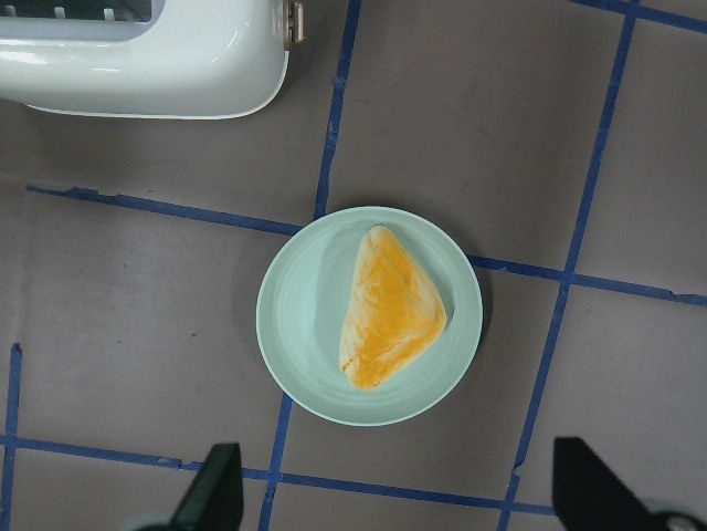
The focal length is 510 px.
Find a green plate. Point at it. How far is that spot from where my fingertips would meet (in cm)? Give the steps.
Where the fingertips would meet: pixel (394, 452), depth: about 16.0 cm
Green plate: pixel (303, 299), depth: about 45.5 cm
Ahead = object depth - fingertip depth = 45.5 - 16.0 = 29.5 cm
Right of the fingertips: about -5.8 cm
Down from the fingertips: about -2.9 cm
Distance = sqrt(ahead^2 + right^2 + down^2) = sqrt(29.5^2 + (-5.8)^2 + (-2.9)^2) = 30.2 cm
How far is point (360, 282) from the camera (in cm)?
42.4
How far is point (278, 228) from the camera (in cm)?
45.2
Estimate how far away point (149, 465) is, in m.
0.479
